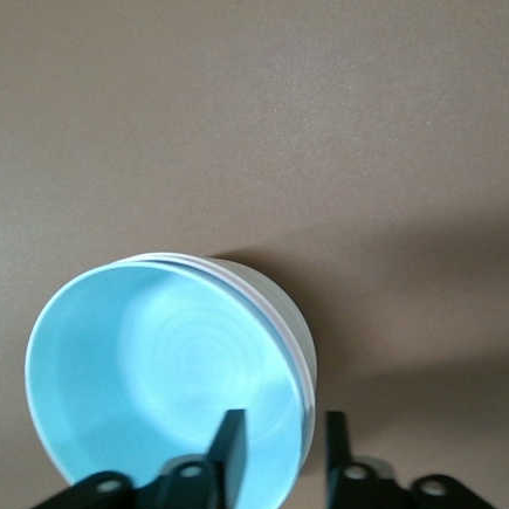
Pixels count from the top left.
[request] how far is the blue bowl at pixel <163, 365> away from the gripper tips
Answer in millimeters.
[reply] 88
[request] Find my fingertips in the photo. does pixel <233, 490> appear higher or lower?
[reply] lower
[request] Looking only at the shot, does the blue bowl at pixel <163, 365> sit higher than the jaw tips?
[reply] yes
